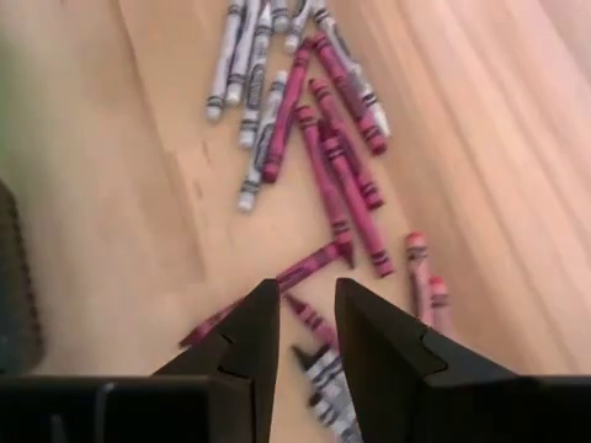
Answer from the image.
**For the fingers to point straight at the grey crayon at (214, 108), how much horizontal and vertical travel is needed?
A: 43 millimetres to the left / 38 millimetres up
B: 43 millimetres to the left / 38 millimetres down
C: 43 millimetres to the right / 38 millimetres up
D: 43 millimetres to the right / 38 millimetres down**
A

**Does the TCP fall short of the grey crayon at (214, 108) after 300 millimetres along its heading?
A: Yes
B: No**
B

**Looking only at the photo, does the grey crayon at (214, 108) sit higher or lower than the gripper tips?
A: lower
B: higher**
B

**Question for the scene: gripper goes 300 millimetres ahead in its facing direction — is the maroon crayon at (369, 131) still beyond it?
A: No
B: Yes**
A

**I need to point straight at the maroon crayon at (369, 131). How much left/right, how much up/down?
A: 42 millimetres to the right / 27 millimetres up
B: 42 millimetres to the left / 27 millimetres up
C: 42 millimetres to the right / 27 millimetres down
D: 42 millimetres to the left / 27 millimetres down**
A

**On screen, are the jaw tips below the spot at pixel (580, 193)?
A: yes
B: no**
A

